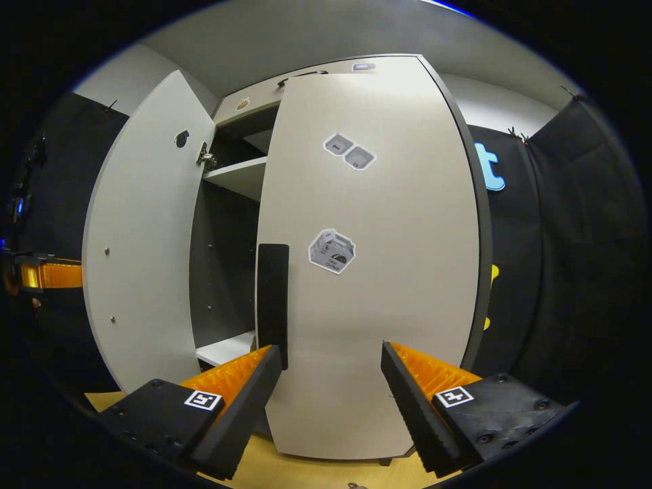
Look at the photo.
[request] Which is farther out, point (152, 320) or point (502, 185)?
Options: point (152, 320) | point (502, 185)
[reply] point (502, 185)
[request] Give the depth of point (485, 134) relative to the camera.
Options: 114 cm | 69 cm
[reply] 69 cm
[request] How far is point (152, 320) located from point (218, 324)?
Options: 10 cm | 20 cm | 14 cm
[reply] 20 cm
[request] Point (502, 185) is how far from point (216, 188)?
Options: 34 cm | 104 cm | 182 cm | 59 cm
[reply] 104 cm
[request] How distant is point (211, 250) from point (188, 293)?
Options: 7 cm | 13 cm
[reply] 13 cm
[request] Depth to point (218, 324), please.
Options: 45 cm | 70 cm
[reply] 45 cm
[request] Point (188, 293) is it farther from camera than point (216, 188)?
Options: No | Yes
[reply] No
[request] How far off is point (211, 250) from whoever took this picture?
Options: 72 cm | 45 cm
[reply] 45 cm
